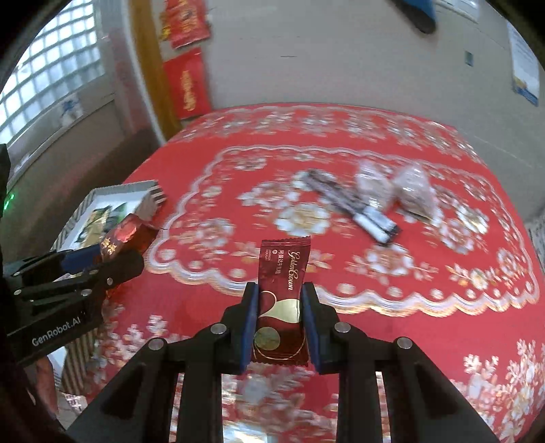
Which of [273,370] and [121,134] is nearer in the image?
[273,370]

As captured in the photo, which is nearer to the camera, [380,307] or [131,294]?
[380,307]

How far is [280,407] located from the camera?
119 millimetres

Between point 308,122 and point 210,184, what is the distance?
27.8 cm

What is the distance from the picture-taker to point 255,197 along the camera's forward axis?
0.270 meters

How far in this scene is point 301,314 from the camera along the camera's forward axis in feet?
0.351

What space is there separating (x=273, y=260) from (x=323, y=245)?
3.60 inches

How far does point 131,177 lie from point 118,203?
0.340ft

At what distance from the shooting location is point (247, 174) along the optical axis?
30.7cm

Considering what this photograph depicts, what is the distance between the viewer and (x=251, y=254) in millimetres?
214

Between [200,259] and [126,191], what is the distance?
223mm

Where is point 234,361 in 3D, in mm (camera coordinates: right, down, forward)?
(-15, 45, 64)

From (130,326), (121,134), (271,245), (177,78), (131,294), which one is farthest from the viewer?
(177,78)

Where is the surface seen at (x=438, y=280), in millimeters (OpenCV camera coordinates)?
(165, 47, 165)

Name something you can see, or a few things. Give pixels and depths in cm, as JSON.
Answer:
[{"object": "slim red candy bar", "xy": [280, 293], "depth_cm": 11.7}]

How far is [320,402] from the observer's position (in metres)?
0.118

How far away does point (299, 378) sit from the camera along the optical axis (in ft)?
0.438

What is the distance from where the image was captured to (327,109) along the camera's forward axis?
0.489 meters
